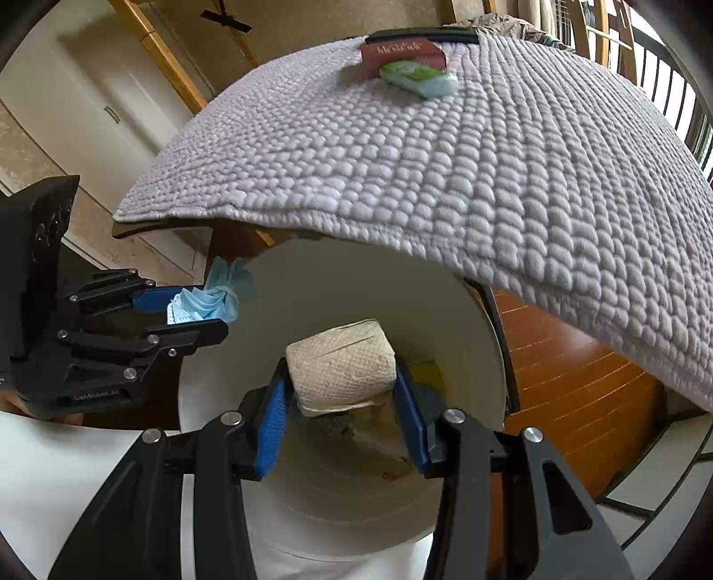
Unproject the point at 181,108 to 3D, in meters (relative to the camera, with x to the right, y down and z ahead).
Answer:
(-1.057, -1.224, 1.196)

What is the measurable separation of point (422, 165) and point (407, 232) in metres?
0.04

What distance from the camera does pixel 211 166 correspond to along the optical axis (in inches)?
7.91

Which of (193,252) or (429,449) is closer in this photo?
(429,449)

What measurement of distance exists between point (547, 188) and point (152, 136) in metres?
1.74

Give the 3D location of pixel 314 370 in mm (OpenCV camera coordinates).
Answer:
(-12, 27, 102)

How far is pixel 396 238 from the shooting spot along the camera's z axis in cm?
11.2

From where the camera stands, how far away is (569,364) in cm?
79.6

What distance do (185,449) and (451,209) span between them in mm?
136

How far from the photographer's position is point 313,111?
0.618 feet

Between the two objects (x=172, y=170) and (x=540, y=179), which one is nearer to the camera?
(x=540, y=179)

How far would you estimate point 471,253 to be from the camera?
0.323ft

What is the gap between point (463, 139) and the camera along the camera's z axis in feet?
0.41

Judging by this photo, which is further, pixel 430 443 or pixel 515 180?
pixel 515 180

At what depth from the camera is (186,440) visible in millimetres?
69

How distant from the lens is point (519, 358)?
0.89m

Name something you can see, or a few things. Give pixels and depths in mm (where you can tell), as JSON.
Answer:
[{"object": "mask", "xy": [214, 299], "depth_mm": 160}, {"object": "bin", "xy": [454, 321]}]

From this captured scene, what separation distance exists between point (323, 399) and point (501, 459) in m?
0.07
